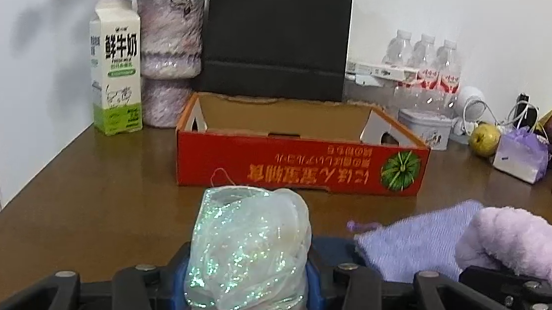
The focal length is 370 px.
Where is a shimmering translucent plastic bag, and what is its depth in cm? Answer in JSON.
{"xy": [245, 289], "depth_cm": 11.4}
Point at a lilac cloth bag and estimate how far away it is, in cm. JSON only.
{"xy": [421, 242], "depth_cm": 26.2}
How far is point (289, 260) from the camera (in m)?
0.123
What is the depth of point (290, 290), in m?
0.118
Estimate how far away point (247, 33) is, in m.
0.619
